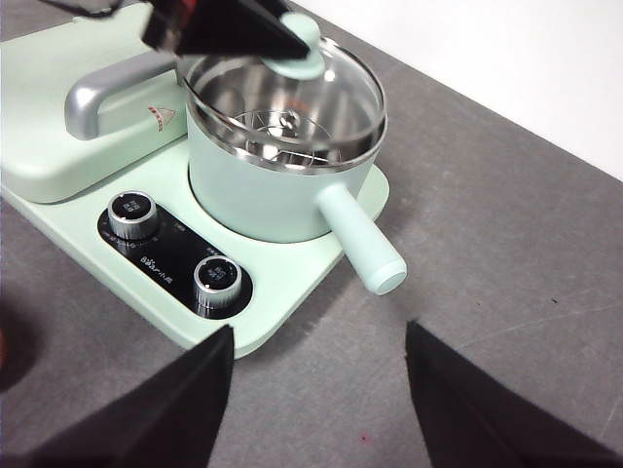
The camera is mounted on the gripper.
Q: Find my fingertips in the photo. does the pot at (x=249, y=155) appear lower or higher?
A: higher
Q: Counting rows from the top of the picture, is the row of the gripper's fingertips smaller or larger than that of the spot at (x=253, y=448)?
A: smaller
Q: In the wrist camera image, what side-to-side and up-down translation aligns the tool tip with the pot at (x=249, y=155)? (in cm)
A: left by 4.8 centimeters / up by 1.3 centimeters
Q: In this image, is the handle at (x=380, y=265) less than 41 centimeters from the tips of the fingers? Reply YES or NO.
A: YES
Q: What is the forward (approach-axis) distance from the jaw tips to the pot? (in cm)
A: 19.2 centimeters
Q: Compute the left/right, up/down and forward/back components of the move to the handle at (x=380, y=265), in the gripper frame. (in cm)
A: right by 3.9 centimeters / down by 5.1 centimeters / forward by 15.3 centimeters
